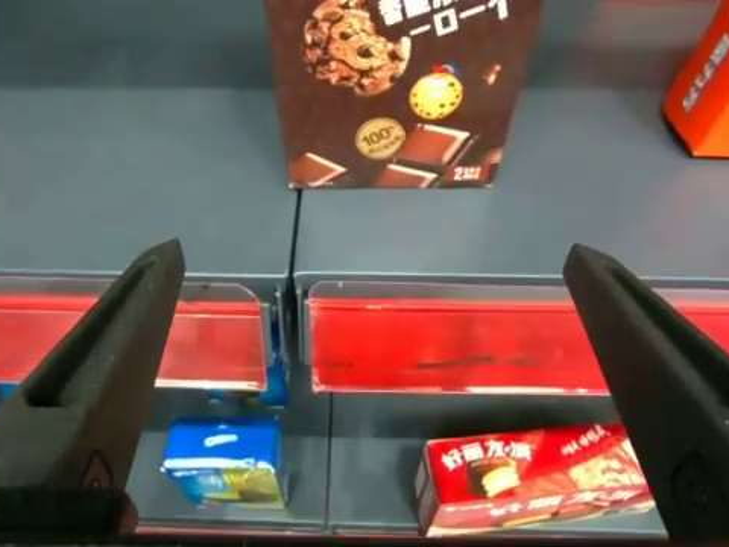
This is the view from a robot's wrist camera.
Of the two, point (x=568, y=207) and point (x=248, y=448), the one nearest the camera is point (x=568, y=207).
The direct distance between point (x=2, y=439) and point (x=725, y=88) works out to 270 millimetres.
A string stretched from point (x=248, y=448) to point (x=269, y=173) would measure 287 millimetres.
Depth-wise, of point (x=725, y=88) and point (x=2, y=439), the nearer is point (x=2, y=439).
Relative to the camera, point (x=64, y=221) sits at a depth of 211 millimetres.
